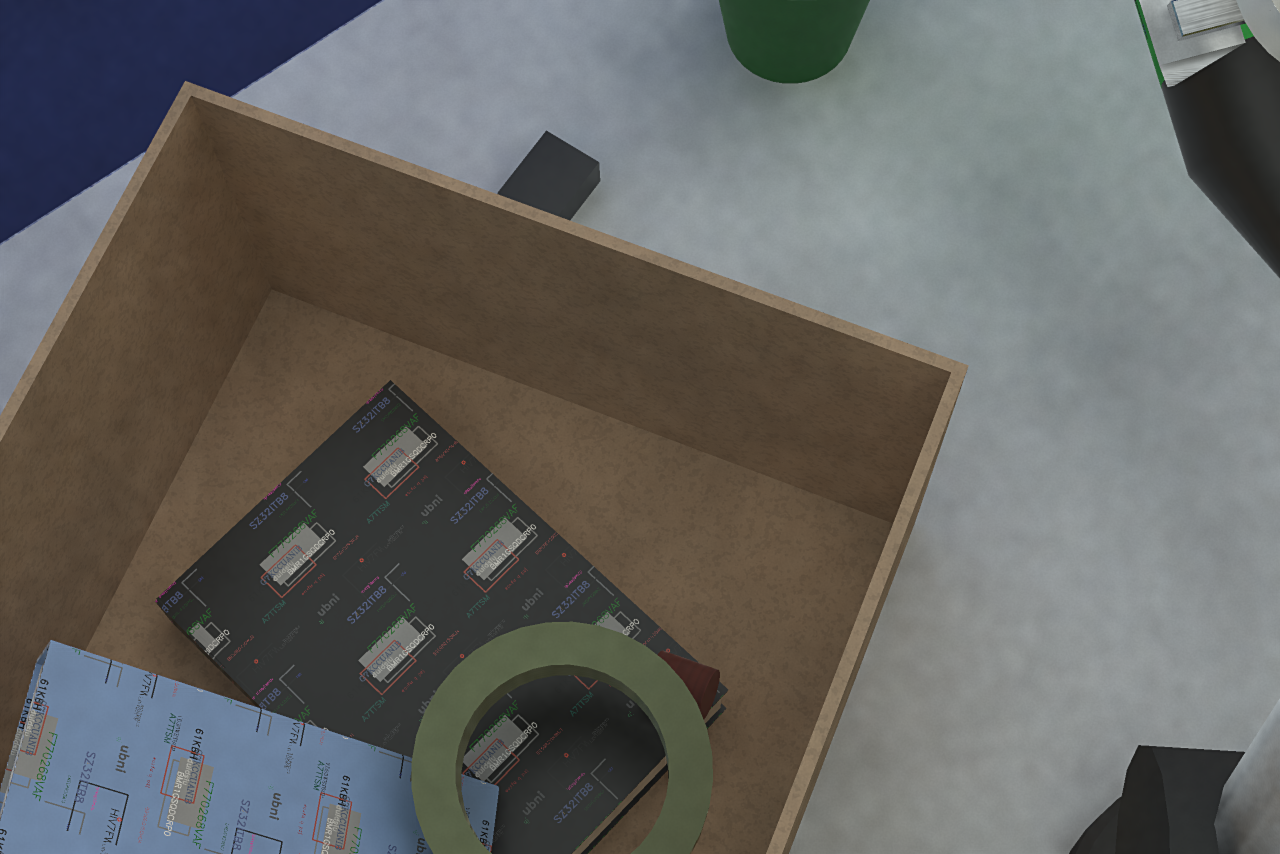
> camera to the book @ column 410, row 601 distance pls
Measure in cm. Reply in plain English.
The depth of the book @ column 410, row 601 is 83.8 cm.
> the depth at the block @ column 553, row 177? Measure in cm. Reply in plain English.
The camera is separated from the block @ column 553, row 177 by 92.3 cm.
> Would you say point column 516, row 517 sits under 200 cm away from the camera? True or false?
true
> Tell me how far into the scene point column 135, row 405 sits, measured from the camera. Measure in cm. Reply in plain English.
In this image, the depth of point column 135, row 405 is roughly 82.1 cm.
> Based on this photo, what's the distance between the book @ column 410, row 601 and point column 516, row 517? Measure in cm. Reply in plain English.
Point column 516, row 517 lies at a distance from the book @ column 410, row 601 of about 5.4 cm.
